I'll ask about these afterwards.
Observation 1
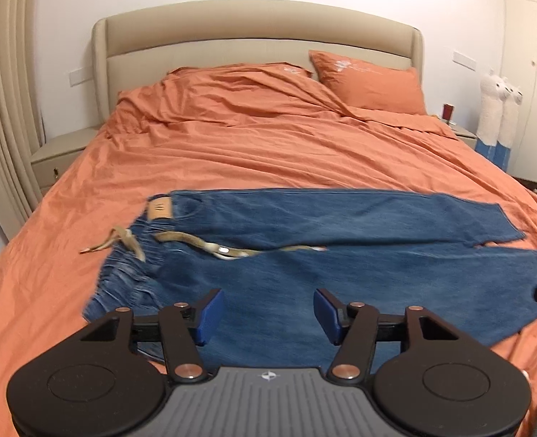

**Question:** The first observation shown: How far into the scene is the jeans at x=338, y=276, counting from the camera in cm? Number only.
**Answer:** 36.9

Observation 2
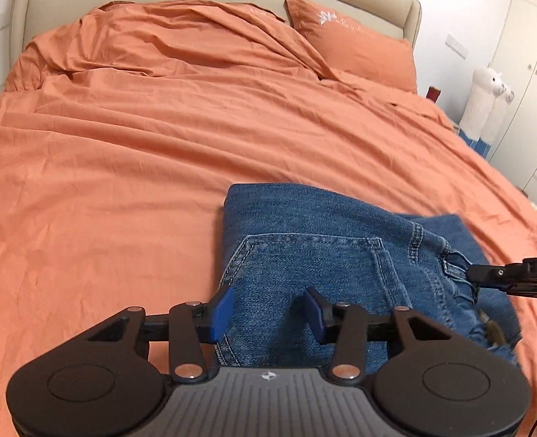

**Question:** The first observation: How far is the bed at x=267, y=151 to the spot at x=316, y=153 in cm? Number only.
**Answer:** 14.1

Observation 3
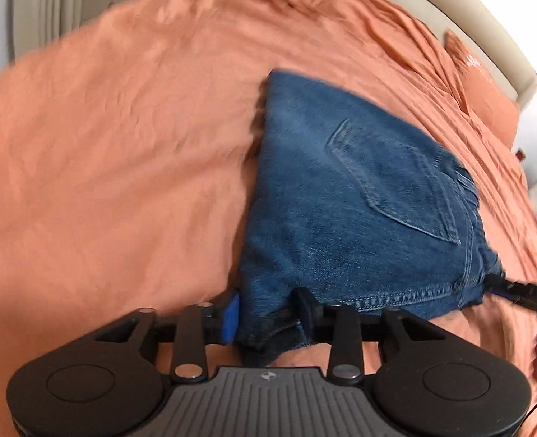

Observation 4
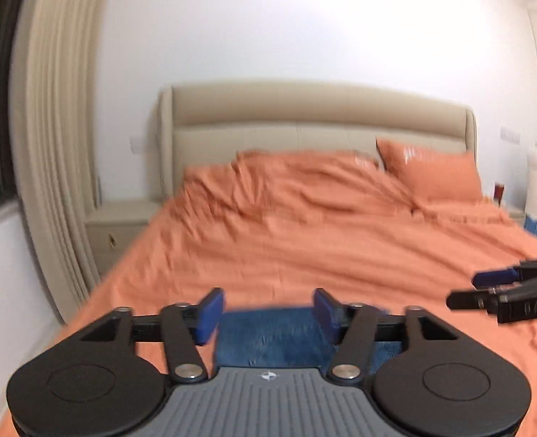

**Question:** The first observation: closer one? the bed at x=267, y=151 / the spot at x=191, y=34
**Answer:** bed at x=267, y=151

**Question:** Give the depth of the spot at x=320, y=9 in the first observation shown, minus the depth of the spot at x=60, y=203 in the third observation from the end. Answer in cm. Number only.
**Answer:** 90.2

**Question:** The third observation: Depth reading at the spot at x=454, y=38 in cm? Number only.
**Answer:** 79.1

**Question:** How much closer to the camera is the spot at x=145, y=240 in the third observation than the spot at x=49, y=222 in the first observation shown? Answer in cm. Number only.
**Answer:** 30.1

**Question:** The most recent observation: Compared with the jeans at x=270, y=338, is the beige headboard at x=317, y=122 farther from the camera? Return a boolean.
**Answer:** true

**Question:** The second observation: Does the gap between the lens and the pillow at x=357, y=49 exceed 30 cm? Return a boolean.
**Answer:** true

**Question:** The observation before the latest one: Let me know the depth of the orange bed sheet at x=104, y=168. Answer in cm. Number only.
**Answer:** 14.1

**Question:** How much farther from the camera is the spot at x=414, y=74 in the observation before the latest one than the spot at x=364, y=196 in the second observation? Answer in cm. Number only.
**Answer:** 35.5

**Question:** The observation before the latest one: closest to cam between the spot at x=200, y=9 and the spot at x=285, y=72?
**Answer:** spot at x=285, y=72

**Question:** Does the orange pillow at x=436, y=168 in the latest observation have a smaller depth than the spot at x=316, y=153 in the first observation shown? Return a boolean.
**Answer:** false

